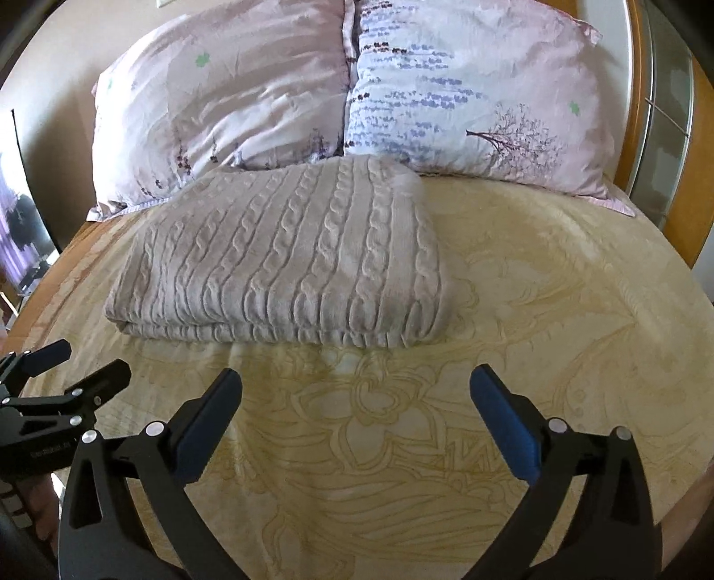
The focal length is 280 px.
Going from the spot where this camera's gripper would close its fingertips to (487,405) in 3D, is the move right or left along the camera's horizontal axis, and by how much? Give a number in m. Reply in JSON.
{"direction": "right", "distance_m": 0.049}

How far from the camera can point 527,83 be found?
219 millimetres

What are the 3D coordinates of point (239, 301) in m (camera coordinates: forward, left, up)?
(0.130, 0.059, -0.006)

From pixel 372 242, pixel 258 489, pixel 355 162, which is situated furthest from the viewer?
pixel 355 162

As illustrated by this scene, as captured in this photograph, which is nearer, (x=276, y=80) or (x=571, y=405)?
(x=571, y=405)

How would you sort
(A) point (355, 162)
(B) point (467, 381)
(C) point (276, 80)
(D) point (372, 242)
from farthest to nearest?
1. (C) point (276, 80)
2. (A) point (355, 162)
3. (D) point (372, 242)
4. (B) point (467, 381)

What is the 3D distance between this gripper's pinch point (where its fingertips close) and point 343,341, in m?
0.023

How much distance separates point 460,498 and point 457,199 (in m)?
0.278

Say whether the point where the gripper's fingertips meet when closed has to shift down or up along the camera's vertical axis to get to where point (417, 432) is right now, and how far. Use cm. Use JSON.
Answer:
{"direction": "down", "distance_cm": 3.2}

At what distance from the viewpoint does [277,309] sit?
128 mm

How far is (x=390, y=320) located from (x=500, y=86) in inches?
12.84

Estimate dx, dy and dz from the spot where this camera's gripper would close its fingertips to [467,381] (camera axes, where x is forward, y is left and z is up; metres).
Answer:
(0.005, -0.059, -0.013)

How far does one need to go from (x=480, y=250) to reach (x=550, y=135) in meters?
0.218

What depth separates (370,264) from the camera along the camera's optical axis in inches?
5.72

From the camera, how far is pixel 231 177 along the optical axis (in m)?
0.240

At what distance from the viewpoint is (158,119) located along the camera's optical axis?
262 millimetres

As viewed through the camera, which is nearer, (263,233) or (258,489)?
(258,489)

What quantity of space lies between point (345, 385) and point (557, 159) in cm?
36.6

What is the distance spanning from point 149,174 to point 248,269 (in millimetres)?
361

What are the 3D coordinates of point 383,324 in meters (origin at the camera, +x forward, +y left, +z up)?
(0.123, -0.012, -0.016)

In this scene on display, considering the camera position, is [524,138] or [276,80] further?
[276,80]

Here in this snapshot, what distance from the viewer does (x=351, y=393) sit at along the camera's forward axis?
0.135m

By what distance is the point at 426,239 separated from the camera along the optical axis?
0.152 meters

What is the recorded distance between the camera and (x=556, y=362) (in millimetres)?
133

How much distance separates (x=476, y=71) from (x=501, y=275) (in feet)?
0.853

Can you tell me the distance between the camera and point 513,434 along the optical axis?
0.068m

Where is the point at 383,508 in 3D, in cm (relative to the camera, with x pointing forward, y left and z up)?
(9.1, -1.2, -9.5)
